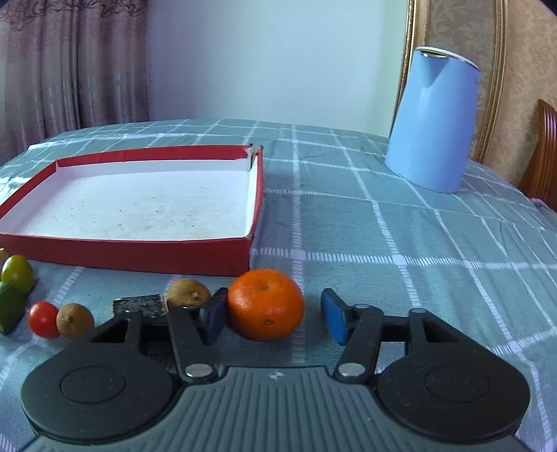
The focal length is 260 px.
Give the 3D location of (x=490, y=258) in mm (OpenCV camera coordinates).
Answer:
(248, 31, 226)

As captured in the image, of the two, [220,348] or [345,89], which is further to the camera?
[345,89]

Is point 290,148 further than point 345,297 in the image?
Yes

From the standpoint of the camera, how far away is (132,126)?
57.0 centimetres

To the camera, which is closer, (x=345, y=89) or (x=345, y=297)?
(x=345, y=297)

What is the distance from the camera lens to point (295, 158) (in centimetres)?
39.8

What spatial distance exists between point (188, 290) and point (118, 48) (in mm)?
1390

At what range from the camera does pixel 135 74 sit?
105.0 cm

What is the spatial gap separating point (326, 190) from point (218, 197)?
130 mm

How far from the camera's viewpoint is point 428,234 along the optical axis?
25.3cm

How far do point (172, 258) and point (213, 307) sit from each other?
81 millimetres

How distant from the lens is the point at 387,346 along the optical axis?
13.5 centimetres

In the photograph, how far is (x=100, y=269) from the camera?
0.175m

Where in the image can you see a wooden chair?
(543, 153)

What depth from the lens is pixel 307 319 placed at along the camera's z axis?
161mm

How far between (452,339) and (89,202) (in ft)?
1.131

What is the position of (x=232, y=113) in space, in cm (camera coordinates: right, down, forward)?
(-20.8, -55.6, 112.0)

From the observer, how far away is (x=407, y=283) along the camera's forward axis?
0.191 metres

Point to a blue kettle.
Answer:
[435,125]
